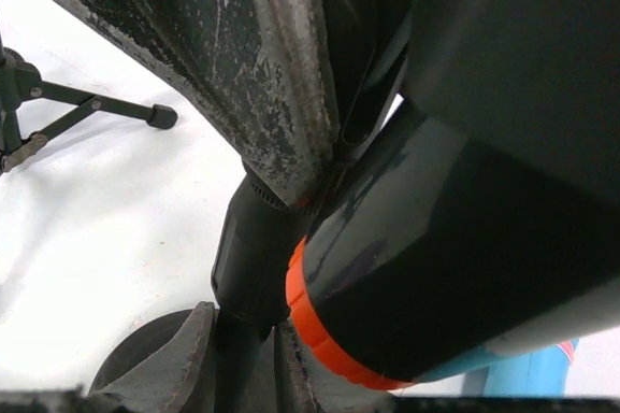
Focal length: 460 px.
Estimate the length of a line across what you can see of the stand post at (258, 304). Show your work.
Actual span ≈ 1.8 cm
Edge pixels: (214, 292), (283, 311)
Span in pixels = √((283 - 214)² + (311 - 292)²) = 72 px
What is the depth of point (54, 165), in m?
0.293
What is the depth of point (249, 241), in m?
0.099
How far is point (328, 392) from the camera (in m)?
0.079
